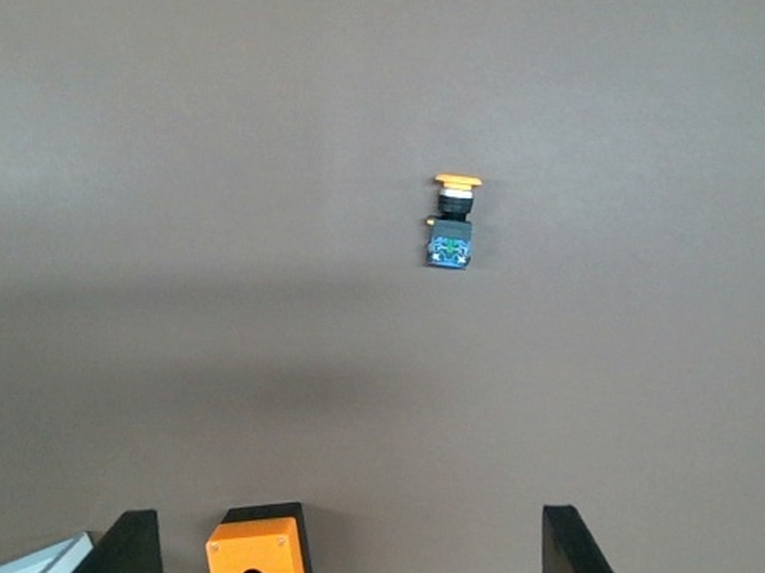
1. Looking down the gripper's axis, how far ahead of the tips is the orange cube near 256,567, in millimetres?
361 millimetres.
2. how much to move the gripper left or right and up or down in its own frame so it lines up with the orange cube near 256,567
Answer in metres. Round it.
Left by 0.10 metres / down by 0.22 metres.
